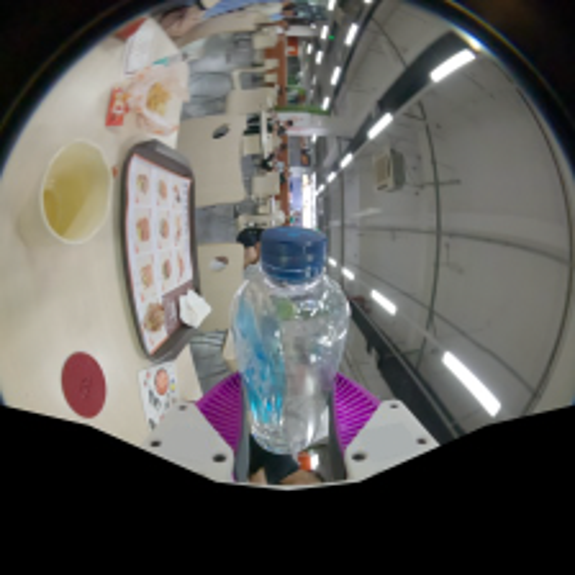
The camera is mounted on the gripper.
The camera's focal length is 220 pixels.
Find the distance between the printed menu card at pixel x=163, y=227 and the camera. (in m) Answer in a sentence.
Answer:
Looking through the camera, the printed menu card at pixel x=163, y=227 is about 0.4 metres away.
Is point x=435, y=263 out past 1 metre from the camera?
Answer:
Yes.
Give me the direct distance from point x=103, y=245 to the printed menu card at pixel x=163, y=227. (in m) Answer in a sentence.
Answer:
As the crow flies, point x=103, y=245 to the printed menu card at pixel x=163, y=227 is 0.2 metres.
Camera distance of point x=103, y=245? (in m) Answer in a sentence.
Answer:
Relative to the camera, point x=103, y=245 sits at a depth of 0.2 metres.
What's the depth of point x=319, y=150 in this frame? (in m) Answer in a sentence.
Answer:
Seen from the camera, point x=319, y=150 lies at a depth of 6.9 metres.
From where this photo was taken, how far away is point x=409, y=191? (in m) Answer in a sentence.
Answer:
From the lens, point x=409, y=191 is about 3.5 metres away.
